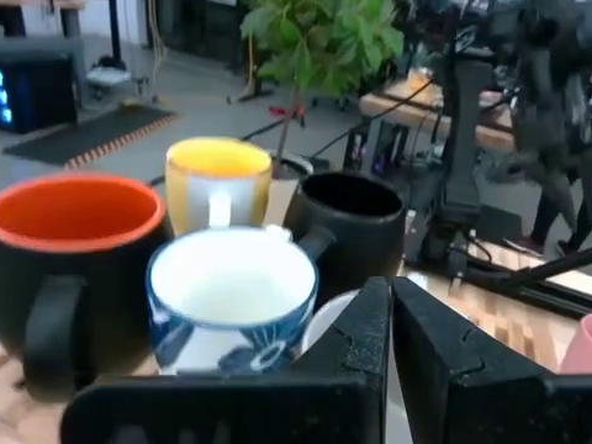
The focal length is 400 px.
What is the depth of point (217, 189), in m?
0.307
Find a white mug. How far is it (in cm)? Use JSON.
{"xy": [232, 296], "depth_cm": 20.5}
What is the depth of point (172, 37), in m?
4.843
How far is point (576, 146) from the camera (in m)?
0.406
